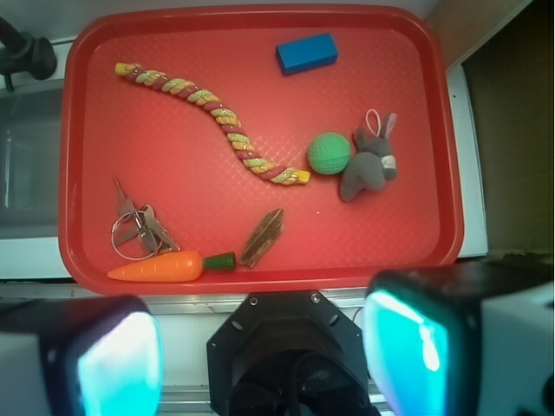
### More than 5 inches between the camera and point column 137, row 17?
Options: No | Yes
Yes

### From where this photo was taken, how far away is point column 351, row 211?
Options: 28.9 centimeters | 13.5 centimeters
28.9 centimeters

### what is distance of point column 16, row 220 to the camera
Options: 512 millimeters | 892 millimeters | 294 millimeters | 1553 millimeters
294 millimeters

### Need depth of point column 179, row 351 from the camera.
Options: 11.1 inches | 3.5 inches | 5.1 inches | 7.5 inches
11.1 inches

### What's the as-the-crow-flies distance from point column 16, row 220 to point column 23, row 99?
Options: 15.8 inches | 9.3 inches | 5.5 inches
5.5 inches

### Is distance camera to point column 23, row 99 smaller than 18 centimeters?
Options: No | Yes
No

